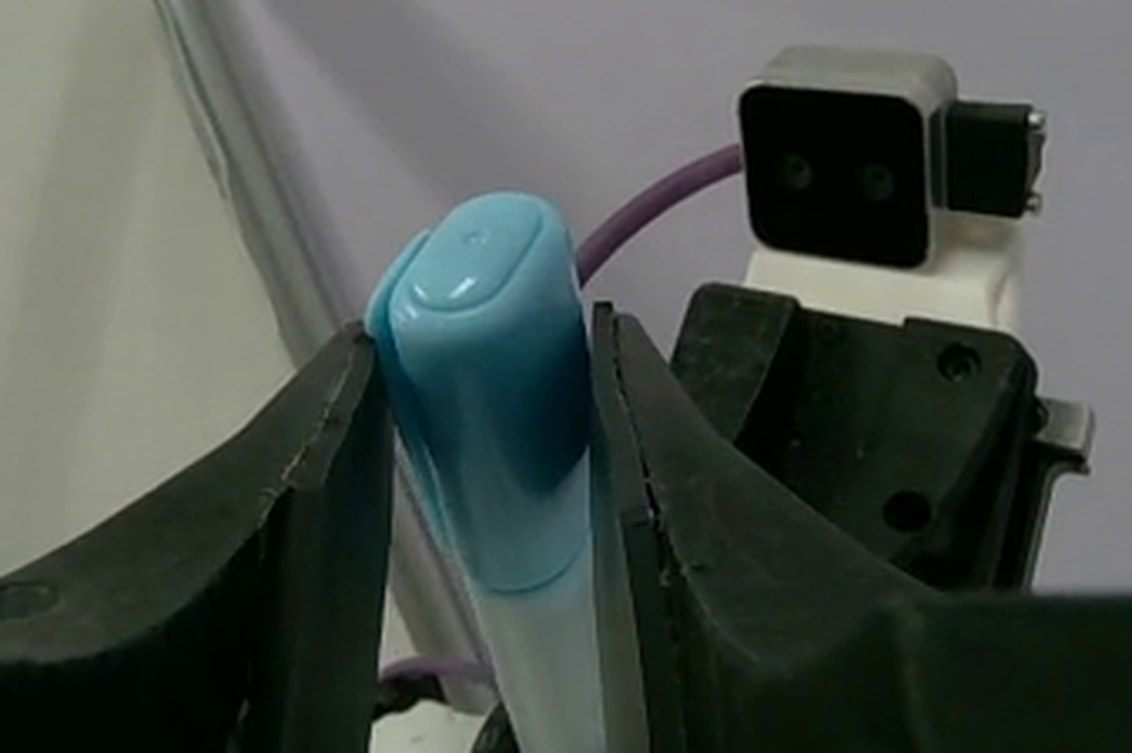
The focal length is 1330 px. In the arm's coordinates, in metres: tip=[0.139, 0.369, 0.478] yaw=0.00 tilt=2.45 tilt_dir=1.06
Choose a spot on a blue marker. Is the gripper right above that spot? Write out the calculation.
Blue marker: pixel (477, 319)
Where the gripper would land: (558, 512)
Gap right in the image ≈ 0.001 m
Gap up in the image ≈ -0.021 m (measured in the arm's xy plane; from this camera angle, the point appears above the landing spot)
Image right, in the arm's axes = (cos(yaw), sin(yaw)) = (cos(0.00), sin(0.00)) = (1.000, 0.000)
Image up, in the arm's axes = (-sin(yaw), cos(yaw)) = (0.000, 1.000)
Move = gap right × image right + gap up × image up = 0.001 × (1.000, 0.000) + (-0.021) × (0.000, 1.000) = (0.001, -0.021) m
Goal = tip + move = (0.139, 0.369) + (0.001, -0.021) = (0.140, 0.348) m
Distance to move = √(0.001² + (-0.021)²) = 0.021 m
Lined up (within 0.02 m)? 0.021 ≥ 0.02, so no
